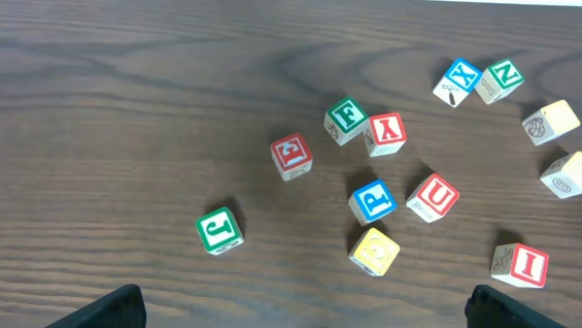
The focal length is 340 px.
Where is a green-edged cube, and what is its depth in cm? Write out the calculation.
Location: (216, 226)
Opposite edges: (210, 214), (228, 250)
Size in the image = sqrt((228 - 210)**2 + (250 - 214)**2) = 40 px
Physical size ~ 3.5 cm
Depth = focal length * physical size / size in the image = 340 * 3.5 / 40 = 29.8 cm
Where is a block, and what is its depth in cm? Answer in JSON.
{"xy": [570, 176], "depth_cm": 30.9}
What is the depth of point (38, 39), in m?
0.361
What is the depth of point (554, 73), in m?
0.375
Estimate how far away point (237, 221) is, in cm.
31.6
